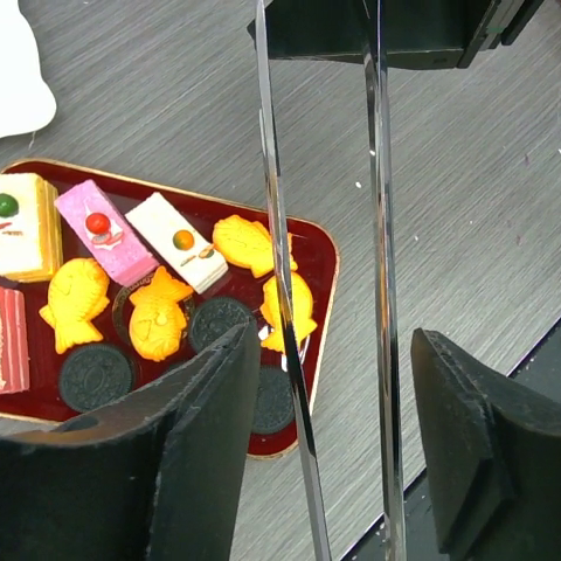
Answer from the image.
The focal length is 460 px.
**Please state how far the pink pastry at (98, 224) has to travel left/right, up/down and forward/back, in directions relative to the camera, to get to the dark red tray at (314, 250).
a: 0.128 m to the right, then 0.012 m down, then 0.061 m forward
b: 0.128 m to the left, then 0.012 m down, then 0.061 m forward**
a

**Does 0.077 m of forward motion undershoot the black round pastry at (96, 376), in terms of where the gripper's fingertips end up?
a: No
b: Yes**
a

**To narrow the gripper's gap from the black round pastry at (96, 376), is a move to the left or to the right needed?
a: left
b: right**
a

